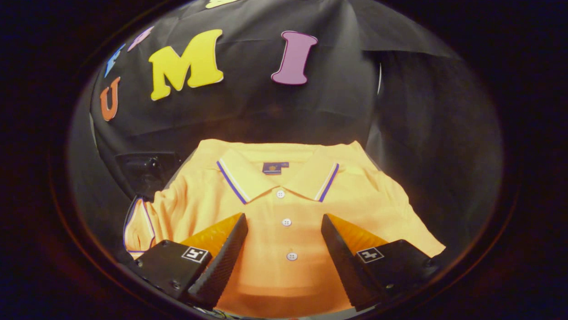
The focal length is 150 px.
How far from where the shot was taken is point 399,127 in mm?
397

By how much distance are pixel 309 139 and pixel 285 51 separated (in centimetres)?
46.3

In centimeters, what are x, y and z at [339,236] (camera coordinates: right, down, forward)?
(4.4, 7.0, 9.6)

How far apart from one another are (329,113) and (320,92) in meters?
0.117

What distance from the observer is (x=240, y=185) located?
0.178 metres

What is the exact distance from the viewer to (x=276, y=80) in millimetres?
487

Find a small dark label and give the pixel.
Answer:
(274,168)

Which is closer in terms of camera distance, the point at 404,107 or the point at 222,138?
the point at 404,107

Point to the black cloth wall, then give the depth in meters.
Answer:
(338, 86), 0.502 meters

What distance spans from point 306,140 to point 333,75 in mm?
362

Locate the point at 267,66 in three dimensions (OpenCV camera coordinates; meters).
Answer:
(-0.065, -0.402, 0.443)

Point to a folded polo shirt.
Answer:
(283,200)

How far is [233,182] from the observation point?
18.1cm

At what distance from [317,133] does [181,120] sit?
62.4 centimetres

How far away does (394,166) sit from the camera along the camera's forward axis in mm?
449

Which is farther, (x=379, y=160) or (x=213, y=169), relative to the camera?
(x=379, y=160)

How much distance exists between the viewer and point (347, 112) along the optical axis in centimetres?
57.0

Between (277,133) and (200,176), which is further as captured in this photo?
(277,133)

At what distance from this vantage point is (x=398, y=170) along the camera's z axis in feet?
1.410

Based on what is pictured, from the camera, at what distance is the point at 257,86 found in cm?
49.3
